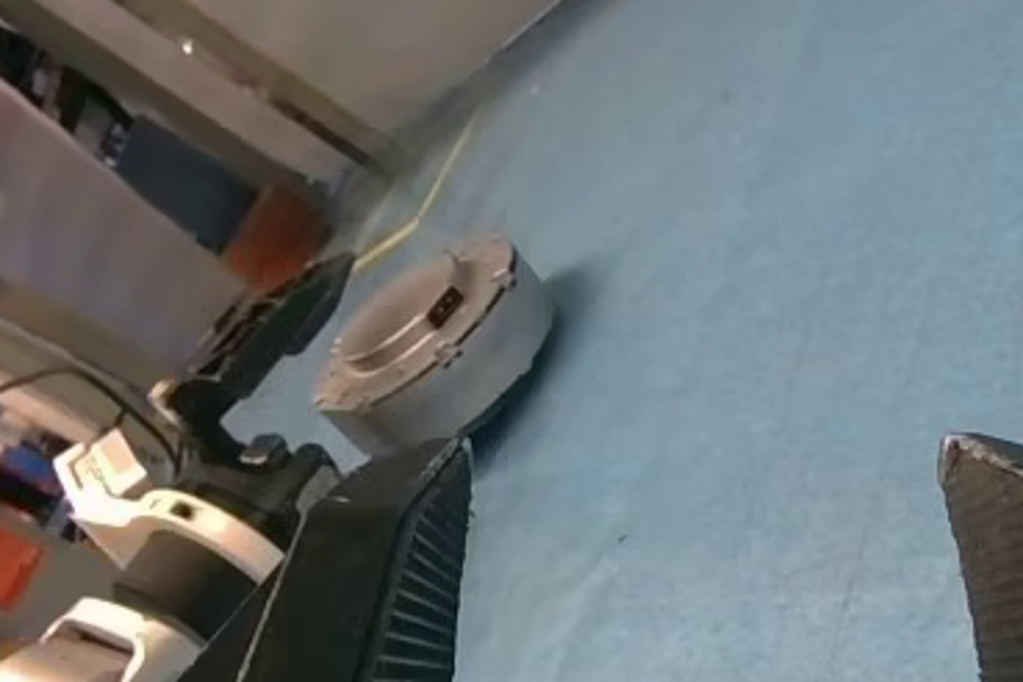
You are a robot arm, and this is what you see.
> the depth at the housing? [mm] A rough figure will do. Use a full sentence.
From the lens, the housing is about 424 millimeters away.
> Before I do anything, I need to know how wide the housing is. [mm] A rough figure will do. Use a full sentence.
The breadth of the housing is about 100 millimeters.
